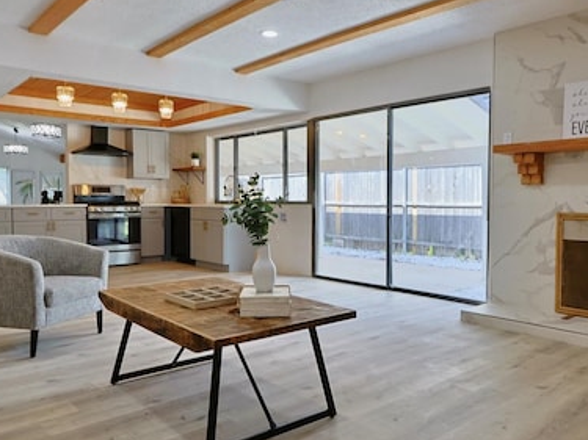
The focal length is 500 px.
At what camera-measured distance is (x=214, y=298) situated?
8.60 feet

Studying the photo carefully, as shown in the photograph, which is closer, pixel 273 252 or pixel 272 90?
pixel 272 90

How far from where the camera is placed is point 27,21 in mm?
3897

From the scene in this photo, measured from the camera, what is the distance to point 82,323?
4291 millimetres

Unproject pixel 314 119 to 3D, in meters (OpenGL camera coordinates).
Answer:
(0.27, 1.30, -6.34)

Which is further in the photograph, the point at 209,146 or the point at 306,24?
the point at 209,146

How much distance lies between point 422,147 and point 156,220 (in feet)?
15.4

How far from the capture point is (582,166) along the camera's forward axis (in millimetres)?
3803

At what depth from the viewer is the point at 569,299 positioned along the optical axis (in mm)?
3919

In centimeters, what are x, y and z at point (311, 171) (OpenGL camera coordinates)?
(23, 64, -648)

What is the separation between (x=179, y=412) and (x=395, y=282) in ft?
11.8

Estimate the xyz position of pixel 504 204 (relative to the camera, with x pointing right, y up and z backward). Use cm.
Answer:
(185, 14, -431)

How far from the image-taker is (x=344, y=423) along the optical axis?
240cm

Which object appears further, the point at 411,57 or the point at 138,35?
the point at 411,57

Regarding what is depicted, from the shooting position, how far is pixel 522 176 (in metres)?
4.10

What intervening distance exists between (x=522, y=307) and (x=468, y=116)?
1.94 metres

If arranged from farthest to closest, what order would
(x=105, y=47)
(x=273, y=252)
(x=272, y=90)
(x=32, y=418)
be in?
(x=273, y=252) > (x=272, y=90) > (x=105, y=47) > (x=32, y=418)

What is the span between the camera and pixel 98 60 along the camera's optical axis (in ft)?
14.7

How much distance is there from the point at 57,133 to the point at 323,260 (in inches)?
184

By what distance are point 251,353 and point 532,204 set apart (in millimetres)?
2613

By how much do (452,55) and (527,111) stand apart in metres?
1.03

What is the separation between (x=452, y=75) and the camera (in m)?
4.74

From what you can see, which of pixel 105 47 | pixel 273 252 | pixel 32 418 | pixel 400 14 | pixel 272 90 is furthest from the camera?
pixel 273 252
